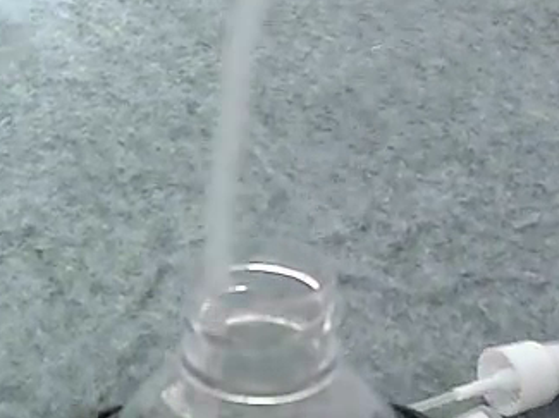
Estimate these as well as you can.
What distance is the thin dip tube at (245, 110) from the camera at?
0.318 meters.
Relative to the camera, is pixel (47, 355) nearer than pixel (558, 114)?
Yes.
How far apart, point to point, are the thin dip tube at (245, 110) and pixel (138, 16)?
0.070 meters.
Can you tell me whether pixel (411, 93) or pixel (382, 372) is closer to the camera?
Pixel (382, 372).
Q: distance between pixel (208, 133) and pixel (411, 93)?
0.092 meters.
